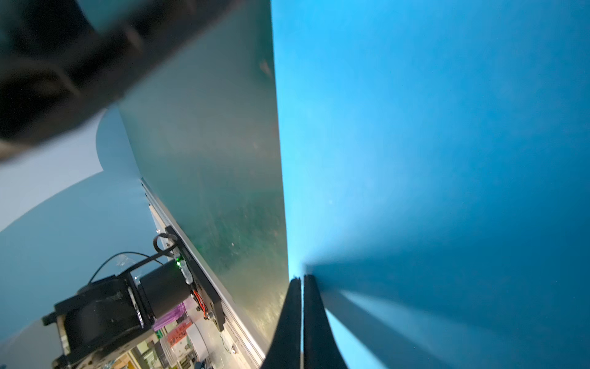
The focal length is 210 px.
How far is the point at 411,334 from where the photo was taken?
0.067 meters

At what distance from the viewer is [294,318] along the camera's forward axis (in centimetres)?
6.9

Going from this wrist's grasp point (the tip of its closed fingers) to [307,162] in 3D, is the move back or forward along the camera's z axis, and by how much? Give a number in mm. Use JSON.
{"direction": "back", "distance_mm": 21}

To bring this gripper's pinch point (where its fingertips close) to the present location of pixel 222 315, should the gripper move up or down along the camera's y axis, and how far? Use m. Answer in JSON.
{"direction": "down", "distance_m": 0.131}

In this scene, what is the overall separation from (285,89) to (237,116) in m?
0.039

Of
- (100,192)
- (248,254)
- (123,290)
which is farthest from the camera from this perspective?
(100,192)

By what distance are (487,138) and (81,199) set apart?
66.2 cm

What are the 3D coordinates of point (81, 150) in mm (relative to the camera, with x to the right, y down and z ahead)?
(-449, -39, 427)

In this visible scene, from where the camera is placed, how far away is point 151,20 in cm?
4.9

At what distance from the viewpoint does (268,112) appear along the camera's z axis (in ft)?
0.265

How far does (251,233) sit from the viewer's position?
0.435ft

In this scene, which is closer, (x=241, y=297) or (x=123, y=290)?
(x=241, y=297)

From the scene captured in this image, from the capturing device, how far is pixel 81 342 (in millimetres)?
224

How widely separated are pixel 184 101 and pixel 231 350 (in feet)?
1.061

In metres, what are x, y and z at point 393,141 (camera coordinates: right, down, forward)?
(0.023, -0.007, 0.049)

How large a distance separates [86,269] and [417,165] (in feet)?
2.469

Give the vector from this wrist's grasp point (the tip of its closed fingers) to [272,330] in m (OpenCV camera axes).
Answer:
(-0.019, 0.065, 0.066)

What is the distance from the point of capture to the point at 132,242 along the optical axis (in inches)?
21.96

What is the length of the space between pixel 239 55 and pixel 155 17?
35 millimetres

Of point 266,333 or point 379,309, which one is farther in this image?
point 266,333

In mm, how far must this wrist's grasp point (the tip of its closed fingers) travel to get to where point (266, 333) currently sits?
115

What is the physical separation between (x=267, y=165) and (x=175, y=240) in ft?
1.089

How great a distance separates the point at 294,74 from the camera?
0.063 m

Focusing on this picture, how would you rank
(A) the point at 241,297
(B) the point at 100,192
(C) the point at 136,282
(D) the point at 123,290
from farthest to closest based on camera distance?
(B) the point at 100,192 → (C) the point at 136,282 → (D) the point at 123,290 → (A) the point at 241,297

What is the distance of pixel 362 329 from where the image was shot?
0.267 ft

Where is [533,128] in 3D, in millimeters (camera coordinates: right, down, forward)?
(40, -7, 35)

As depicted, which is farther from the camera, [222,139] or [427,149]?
[222,139]
